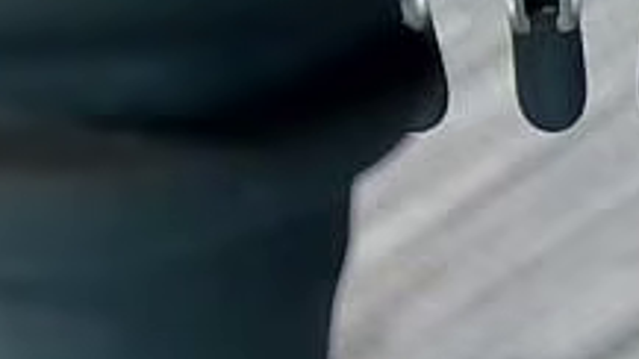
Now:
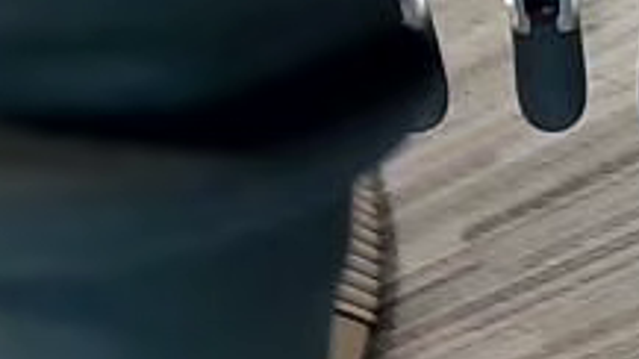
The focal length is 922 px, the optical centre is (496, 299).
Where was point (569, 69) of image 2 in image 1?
on the gripper
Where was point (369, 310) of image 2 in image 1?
out of view
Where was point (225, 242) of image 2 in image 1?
on the gripper
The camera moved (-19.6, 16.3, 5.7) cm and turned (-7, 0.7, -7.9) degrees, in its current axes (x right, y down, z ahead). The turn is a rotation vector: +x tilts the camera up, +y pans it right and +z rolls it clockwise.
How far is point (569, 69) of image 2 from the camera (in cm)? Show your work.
In image 1: it moves with the camera, so can't triangulate
Depth ~ 17.7 cm
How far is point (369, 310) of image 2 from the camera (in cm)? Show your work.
In image 1: out of view, so can't triangulate
Depth ~ 74.9 cm
